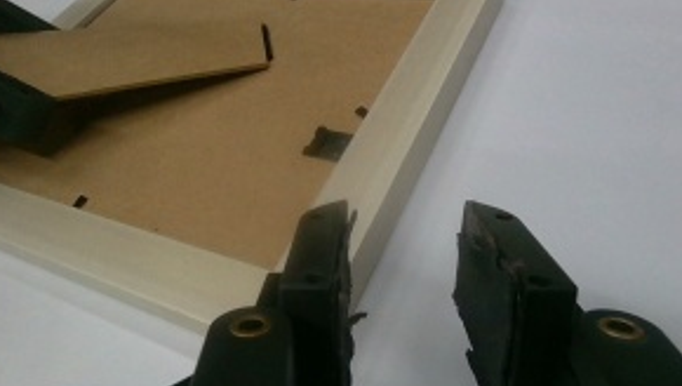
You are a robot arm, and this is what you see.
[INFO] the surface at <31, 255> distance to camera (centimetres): 20.9
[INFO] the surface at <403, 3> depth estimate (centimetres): 24.3
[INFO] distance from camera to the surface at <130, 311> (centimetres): 18.4
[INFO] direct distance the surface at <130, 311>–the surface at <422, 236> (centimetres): 10.9
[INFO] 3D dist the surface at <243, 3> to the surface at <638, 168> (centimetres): 20.9
